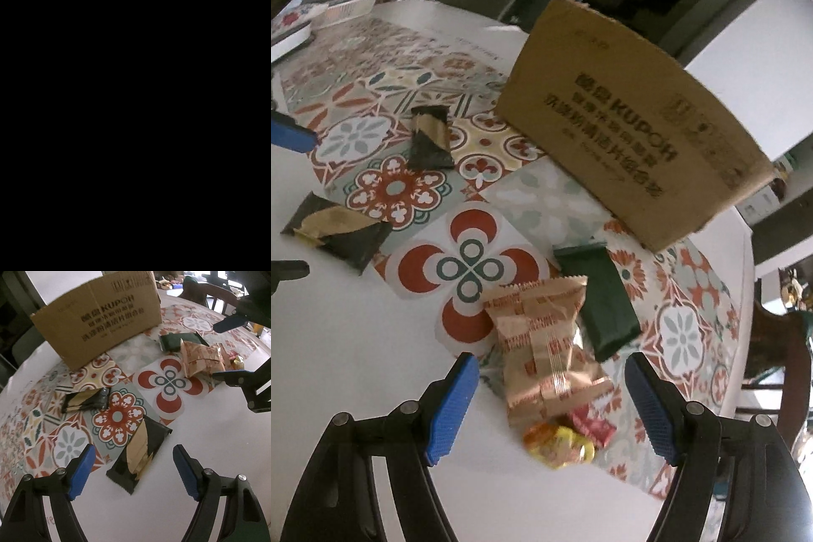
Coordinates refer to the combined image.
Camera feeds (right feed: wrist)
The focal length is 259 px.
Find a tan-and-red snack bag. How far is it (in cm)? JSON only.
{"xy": [543, 344], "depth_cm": 13.6}
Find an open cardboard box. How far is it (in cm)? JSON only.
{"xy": [632, 135], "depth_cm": 17.4}
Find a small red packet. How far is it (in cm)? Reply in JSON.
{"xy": [592, 424], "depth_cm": 14.4}
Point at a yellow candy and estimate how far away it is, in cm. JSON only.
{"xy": [560, 448], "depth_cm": 13.0}
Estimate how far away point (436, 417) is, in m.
0.069
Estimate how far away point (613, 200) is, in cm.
22.9
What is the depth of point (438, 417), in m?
0.070
